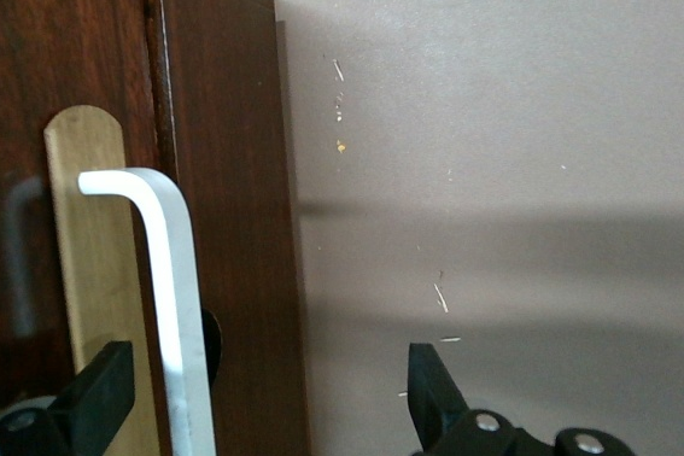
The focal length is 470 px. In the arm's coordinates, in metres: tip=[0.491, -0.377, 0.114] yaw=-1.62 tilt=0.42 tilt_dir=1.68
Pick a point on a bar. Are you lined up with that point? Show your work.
Bar: pixel (180, 317)
Going straight down, the gripper lands at: (368, 252)
Gap right in the picture ≈ -0.013 m
Gap up in the picture ≈ 0.025 m (measured in the arm's xy plane; from this camera angle, the point appears below the landing spot)
Picture right, in the arm's axes = (cos(yaw), sin(yaw)) = (cos(-1.62), sin(-1.62)) = (-0.049, -0.999)
Picture up, in the arm's axes = (-sin(yaw), cos(yaw)) = (0.999, -0.049)
Move = gap right * picture right + gap up * picture up = -0.013 * (-0.049, -0.999) + 0.025 * (0.999, -0.049) = (0.026, 0.012) m
Target = tip + move = (0.491, -0.377) + (0.026, 0.012) = (0.517, -0.365) m
Distance to move = sqrt(0.026^2 + 0.012^2) = 0.029 m
Lined up (within 0.02 m)? 0.029 >= 0.02, so no
